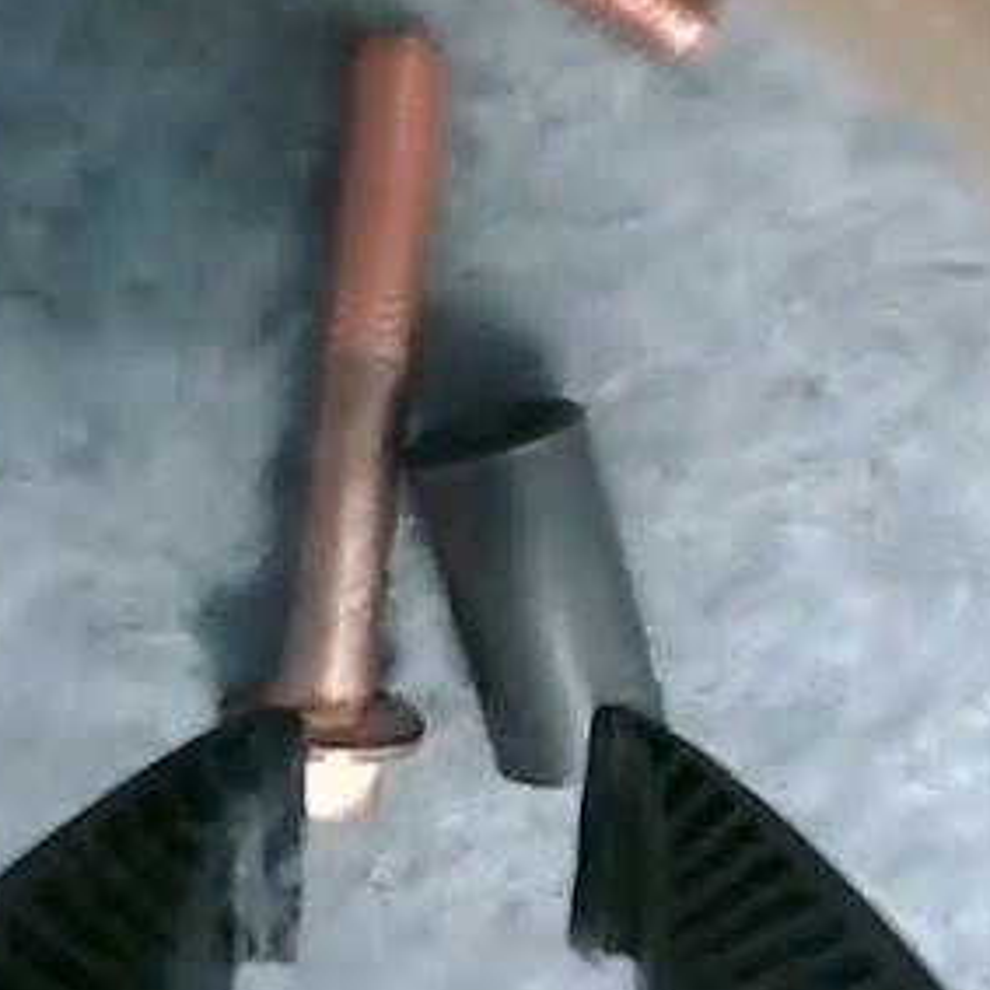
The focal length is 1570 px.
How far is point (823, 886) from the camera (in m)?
0.104
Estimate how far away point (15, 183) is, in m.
0.152
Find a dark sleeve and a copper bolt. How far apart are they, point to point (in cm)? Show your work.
Dark sleeve: pixel (533, 582), depth ≈ 15.1 cm
Copper bolt: pixel (365, 393), depth ≈ 15.1 cm
Offset across the image ≈ 2.4 cm
Depth offset = 15.1 - 15.1 = 0.0 cm
Straight-line distance = √(offset across the image² + depth offset²) = √(2.4² + 0.0²) = 2.4 cm
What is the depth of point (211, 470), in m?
0.159
